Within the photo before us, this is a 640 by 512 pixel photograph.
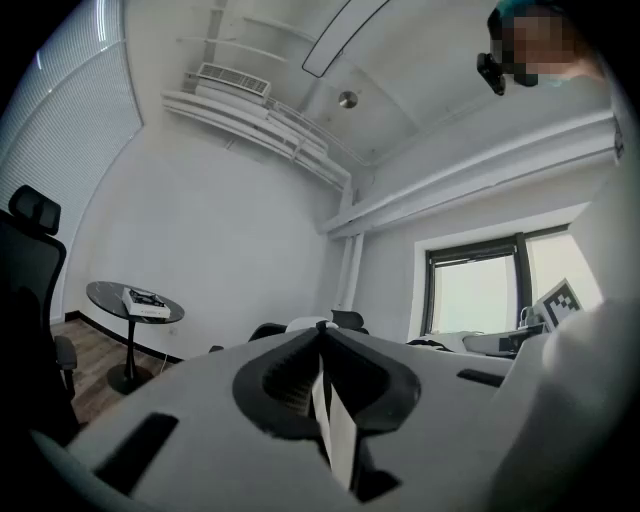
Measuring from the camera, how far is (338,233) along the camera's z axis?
2104mm

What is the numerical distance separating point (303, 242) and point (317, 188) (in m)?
0.98

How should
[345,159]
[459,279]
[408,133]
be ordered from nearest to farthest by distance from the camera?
[459,279], [408,133], [345,159]

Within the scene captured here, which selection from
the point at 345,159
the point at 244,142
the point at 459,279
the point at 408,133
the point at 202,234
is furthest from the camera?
the point at 345,159

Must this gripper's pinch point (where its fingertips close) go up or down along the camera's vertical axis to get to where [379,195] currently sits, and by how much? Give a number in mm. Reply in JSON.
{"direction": "up", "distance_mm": 580}

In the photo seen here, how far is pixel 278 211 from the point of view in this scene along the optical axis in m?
1.94

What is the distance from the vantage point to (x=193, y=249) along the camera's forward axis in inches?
53.00

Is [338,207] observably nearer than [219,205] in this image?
No

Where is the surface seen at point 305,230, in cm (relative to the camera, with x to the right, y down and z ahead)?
(-20.8, -34.0, 211.1)

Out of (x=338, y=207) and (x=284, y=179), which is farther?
(x=338, y=207)

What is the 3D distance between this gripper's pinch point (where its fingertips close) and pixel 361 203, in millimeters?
1496

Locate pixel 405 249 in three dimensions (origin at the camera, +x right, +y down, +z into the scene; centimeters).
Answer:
(90.3, -5.3, 147.4)

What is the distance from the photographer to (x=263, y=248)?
69.57 inches

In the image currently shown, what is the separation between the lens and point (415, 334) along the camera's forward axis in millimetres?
1196

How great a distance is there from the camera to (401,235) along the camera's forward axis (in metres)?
1.57

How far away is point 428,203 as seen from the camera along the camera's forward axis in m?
1.10

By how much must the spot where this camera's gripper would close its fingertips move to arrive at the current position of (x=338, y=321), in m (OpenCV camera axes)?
(0.145, 0.508, 1.083)

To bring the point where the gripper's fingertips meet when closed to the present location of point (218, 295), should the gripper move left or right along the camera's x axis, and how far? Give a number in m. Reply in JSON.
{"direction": "left", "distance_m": 1.105}

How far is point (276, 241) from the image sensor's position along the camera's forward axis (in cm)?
186.8

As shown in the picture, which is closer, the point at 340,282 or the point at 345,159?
the point at 340,282

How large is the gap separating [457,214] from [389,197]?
703 mm

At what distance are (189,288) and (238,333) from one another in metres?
0.72

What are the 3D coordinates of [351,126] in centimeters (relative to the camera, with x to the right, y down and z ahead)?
(46.4, -190.4, 182.2)

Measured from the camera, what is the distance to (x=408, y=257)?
1.42 meters

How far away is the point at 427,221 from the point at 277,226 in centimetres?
175.2

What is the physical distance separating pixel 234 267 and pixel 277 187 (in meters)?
1.23

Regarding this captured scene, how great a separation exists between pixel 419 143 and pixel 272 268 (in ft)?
8.30
